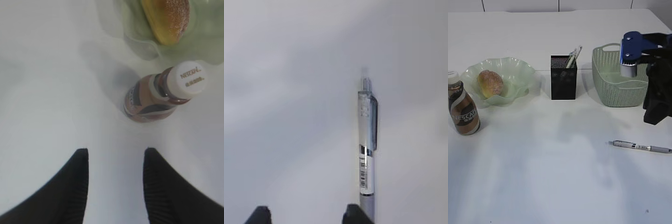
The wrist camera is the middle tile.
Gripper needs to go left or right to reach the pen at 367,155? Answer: I'm going with right.
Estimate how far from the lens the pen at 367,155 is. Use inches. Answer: The camera is 10.4in from the pen at 367,155.
